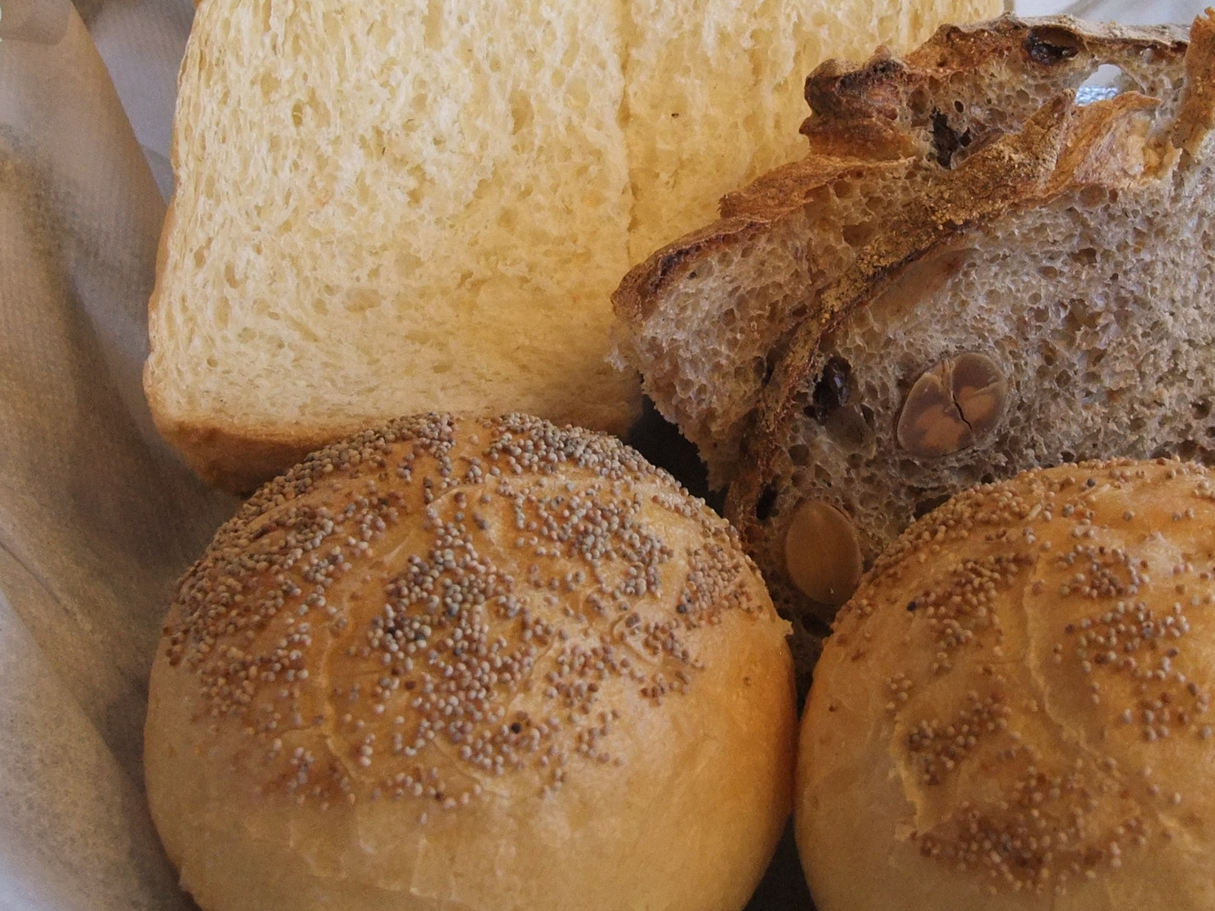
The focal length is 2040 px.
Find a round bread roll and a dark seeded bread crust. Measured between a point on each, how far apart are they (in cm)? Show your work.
Round bread roll: pixel (471, 725), depth ≈ 19.1 cm
Dark seeded bread crust: pixel (878, 189), depth ≈ 23.7 cm
Gap in the image plane ≈ 6.4 cm
Depth gap = 23.7 − 19.1 = 4.6 cm
Straight-line distance = √(gap in the image plane² + depth gap²) = √(6.4² + 4.6²) = 7.9 cm
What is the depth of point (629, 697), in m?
0.196
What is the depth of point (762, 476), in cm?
23.4
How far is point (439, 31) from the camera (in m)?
0.272
